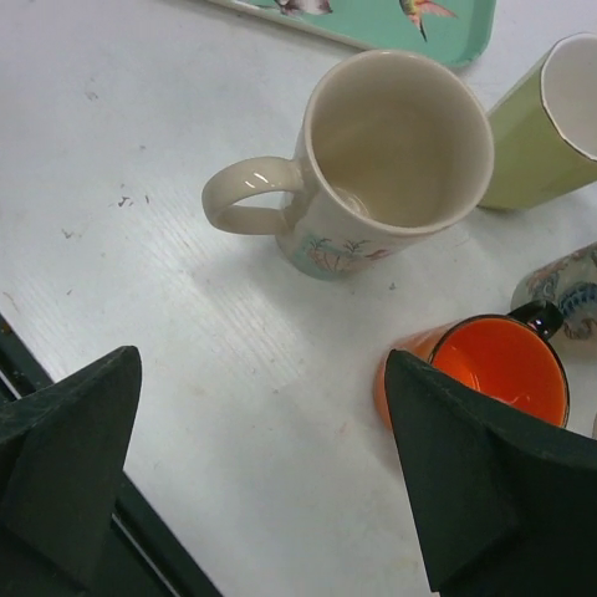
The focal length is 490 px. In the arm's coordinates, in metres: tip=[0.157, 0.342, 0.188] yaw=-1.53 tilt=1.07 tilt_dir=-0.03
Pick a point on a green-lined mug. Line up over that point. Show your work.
Green-lined mug: at (582, 118)
Going straight down, the gripper lands at: (232, 378)
Gap right in the image ≈ 0.212 m
Gap up in the image ≈ 0.158 m
Image right, in the arm's axes = (cos(yaw), sin(yaw)) = (cos(-1.53), sin(-1.53)) = (0.041, -0.999)
Image up, in the arm's axes = (-sin(yaw), cos(yaw)) = (0.999, 0.041)
Move = gap right × image right + gap up × image up = 0.212 × (0.041, -0.999) + 0.158 × (0.999, 0.041) = (0.167, -0.205) m
New position = tip + move = (0.157, 0.342) + (0.167, -0.205) = (0.324, 0.137) m
Distance to move = √(0.167² + (-0.205)²) = 0.264 m
Lined up to begin with (within 0.02 m)? 0.264 ≥ 0.02, so no
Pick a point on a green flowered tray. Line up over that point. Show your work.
Green flowered tray: at (444, 30)
Going straight down, the gripper lands at: (232, 378)
Gap right in the image ≈ 0.169 m
Gap up in the image ≈ 0.280 m
Image right, in the arm's axes = (cos(yaw), sin(yaw)) = (cos(-1.53), sin(-1.53)) = (0.041, -0.999)
Image up, in the arm's axes = (-sin(yaw), cos(yaw)) = (0.999, 0.041)
Move = gap right × image right + gap up × image up = 0.169 × (0.041, -0.999) + 0.280 × (0.999, 0.041) = (0.287, -0.157) m
New position = tip + move = (0.157, 0.342) + (0.287, -0.157) = (0.444, 0.185) m
Distance to move = √(0.287² + (-0.157)²) = 0.327 m
Lined up to begin with (within 0.02 m)? 0.327 ≥ 0.02, so no
